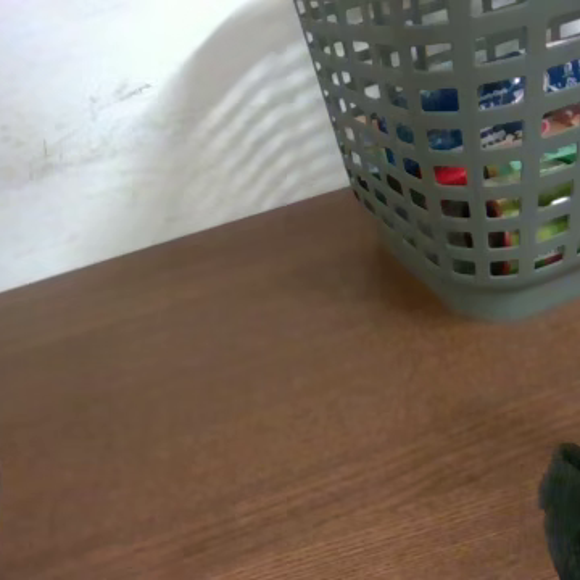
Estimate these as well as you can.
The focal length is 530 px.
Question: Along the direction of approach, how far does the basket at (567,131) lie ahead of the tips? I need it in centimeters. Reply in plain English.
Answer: The fingertips would draw even with the basket at (567,131) after a forward move of 21.4 cm.

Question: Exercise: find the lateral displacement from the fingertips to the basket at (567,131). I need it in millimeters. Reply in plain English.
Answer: Centering the tool tip on the basket at (567,131) calls for a sideways translation of 149 mm right.

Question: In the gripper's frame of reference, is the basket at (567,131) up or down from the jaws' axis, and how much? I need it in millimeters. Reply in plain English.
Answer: In the gripper frame, the vertical correction needed to align with the basket at (567,131) is 27 mm up.

